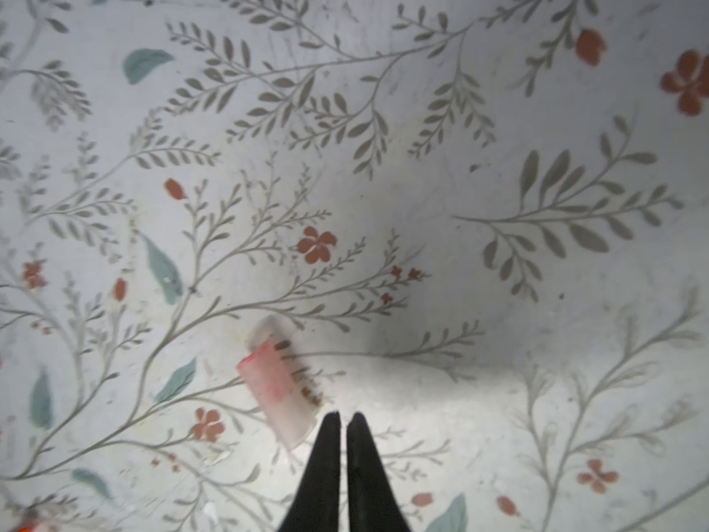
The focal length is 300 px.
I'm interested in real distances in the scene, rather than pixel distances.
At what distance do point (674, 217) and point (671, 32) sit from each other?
0.052m

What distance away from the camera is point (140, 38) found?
115mm

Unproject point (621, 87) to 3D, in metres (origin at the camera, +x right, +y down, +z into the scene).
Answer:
(0.084, -0.052, 0.095)

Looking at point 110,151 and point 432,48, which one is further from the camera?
point 110,151

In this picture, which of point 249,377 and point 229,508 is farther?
point 229,508

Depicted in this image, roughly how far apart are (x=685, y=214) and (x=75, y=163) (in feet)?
0.754

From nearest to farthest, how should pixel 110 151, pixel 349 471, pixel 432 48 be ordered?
pixel 349 471, pixel 432 48, pixel 110 151

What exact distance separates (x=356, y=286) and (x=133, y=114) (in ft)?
0.372

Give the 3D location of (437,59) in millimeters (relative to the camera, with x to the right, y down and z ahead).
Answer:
(28, -66, 102)

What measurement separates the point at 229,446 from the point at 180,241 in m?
0.086

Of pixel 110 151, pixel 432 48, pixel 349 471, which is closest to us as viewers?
pixel 349 471

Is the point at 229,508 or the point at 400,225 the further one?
the point at 229,508

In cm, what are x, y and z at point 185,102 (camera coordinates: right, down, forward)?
(-6.8, -6.1, 11.6)

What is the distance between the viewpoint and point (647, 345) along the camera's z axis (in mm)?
103

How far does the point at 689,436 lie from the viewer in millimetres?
104

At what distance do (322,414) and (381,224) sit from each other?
0.076 m

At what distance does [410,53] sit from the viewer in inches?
4.04

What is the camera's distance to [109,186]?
0.125 metres

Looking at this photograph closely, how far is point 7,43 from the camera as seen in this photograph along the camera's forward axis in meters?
0.124

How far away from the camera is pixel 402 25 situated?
10.2 cm

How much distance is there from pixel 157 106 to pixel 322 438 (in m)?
0.131

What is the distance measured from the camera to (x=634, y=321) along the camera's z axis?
10.3 cm

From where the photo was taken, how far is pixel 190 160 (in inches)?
4.66
